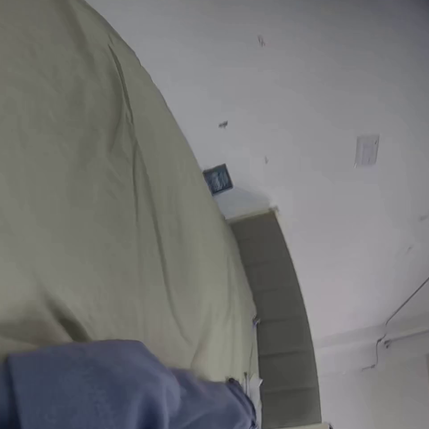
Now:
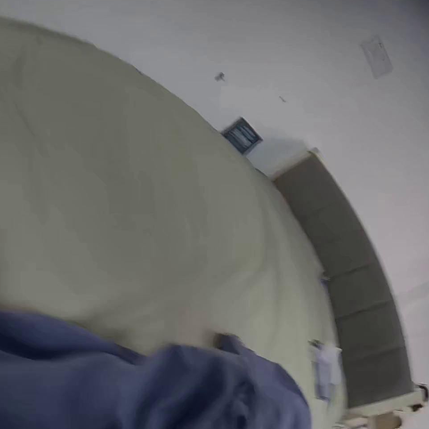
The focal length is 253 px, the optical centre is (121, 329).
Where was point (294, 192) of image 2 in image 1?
[244, 241]
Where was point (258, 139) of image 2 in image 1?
[229, 186]
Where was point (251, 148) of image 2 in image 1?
[220, 192]
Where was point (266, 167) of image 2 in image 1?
[227, 211]
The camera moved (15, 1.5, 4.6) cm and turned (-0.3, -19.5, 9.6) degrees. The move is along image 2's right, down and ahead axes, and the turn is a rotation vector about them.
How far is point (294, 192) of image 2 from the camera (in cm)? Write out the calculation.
In image 1: (244, 241)
Lens distortion: too large to triangulate
Estimated depth ≈ 87.3 cm
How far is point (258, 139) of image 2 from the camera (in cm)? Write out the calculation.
In image 1: (229, 186)
Lens distortion: too large to triangulate
Estimated depth ≈ 85.7 cm
